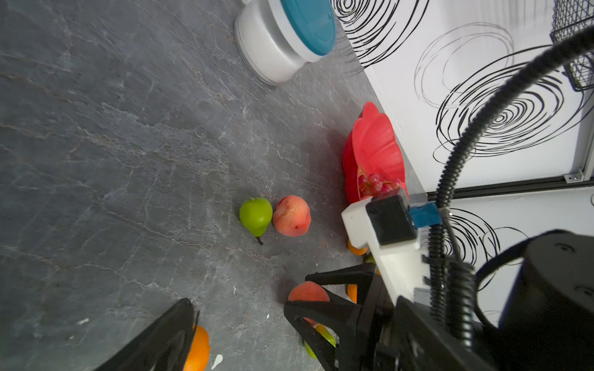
Operator: Which way does the green pear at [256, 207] have to go in the picture to reach the teal lid? Up or down?
Robot: up
Operator: If someone dragged the red fruit bowl at [372, 155] to the green pear, would that drag bring the object closer to the camera or farther from it?
Robot: closer
Operator: Quick one: in the image, is the green pear right of the red fruit bowl at [372, 155] or left of it?
Robot: left
Operator: does the big peach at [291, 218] sit within 2 cm of the gripper's straight-ahead line? Reply YES or NO.
Robot: NO
Operator: Should the gripper translate right or left in the image frame to decrease separation from the teal lid?
Robot: right
Operator: If the gripper moves 5.3 cm forward, will its fingertips overshoot the big peach? Reply YES or NO.
Robot: NO
Operator: compared to the teal lid, is the red fruit bowl at [372, 155] closer to or farther from the camera?
Robot: farther
Operator: Relative to where the red fruit bowl at [372, 155] is in the frame, is the big peach up or down?
Robot: down
